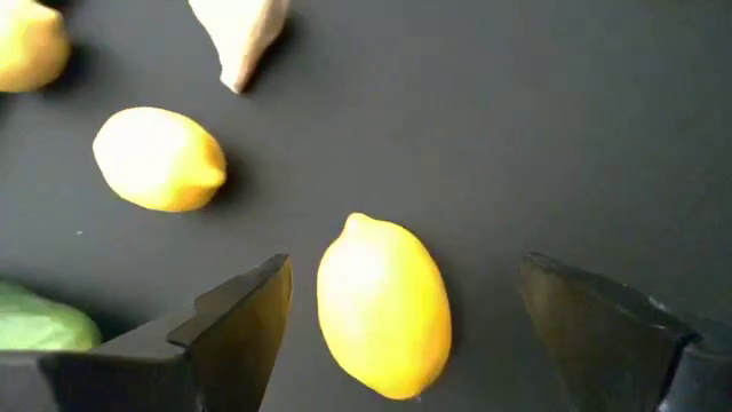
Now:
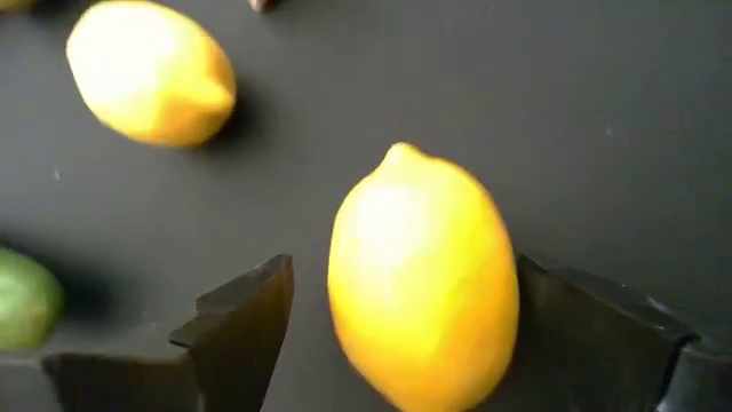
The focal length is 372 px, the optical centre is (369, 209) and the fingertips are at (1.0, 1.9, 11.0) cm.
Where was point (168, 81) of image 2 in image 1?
[176, 171]
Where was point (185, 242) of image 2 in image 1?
[196, 282]
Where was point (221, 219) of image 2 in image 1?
[223, 263]
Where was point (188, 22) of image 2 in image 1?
[187, 121]
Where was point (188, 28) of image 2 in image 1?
[188, 126]
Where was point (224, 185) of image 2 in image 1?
[224, 236]
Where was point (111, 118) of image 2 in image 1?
[131, 197]
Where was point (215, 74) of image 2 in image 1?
[211, 160]
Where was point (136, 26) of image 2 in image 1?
[148, 130]
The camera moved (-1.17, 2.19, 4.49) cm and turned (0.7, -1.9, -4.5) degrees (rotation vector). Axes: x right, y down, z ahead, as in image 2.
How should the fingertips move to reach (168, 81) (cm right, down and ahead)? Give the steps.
Match in image 1: (176, 171)
Lens distortion: small
With the camera's turn undone = (176, 171) rotated by (-0.7, 1.9, 4.5) degrees = (195, 162)
Parallax in y = 162 − 81 = 81 px
Pixels from centre = 162 − 209 = -47 px
Depth = (focal length × move down − pixels from centre × move ahead) / parallax = (372 × 2.19 − (-47) × 4.49) / 81 = (814.68 − (-211.03)) / 81 = 1025.71 / 81 = 12.7 cm
Right of the camera = (x − centre x) × depth / focal length = (168 − 369) × 12.7 / 372 = -6.9 cm
Down from the camera = (y − centre y) × depth / focal length = (81 − 209) × 12.7 / 372 = -4.4 cm
From the fingertips = (right, down, depth) − fingertips = (-6.9, -4.4, 12.7) − (1.0, 1.9, 11.0) = (-7.9, -6.3, 1.7) cm
Between the fingers? no
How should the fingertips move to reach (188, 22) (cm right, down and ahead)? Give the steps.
Match in image 1: (187, 121)
Lens distortion: small
With the camera's turn undone = (187, 121) rotated by (-0.7, 1.9, 4.5) degrees = (210, 114)
Parallax in y = 114 − 22 = 92 px
Pixels from centre = 114 − 209 = -95 px
Depth = (focal length × move down − pixels from centre × move ahead) / parallax = (372 × 2.19 − (-95) × 4.49) / 92 = (814.68 − (-426.55)) / 92 = 1241.23 / 92 = 13.5 cm
Right of the camera ≈ -6.7 cm
Down from the camera ≈ -6.9 cm
From the fingertips = (right, down, depth) − fingertips = (-6.7, -6.9, 13.5) − (1.0, 1.9, 11.0) = (-7.7, -8.8, 2.5) cm
Between the fingers? no
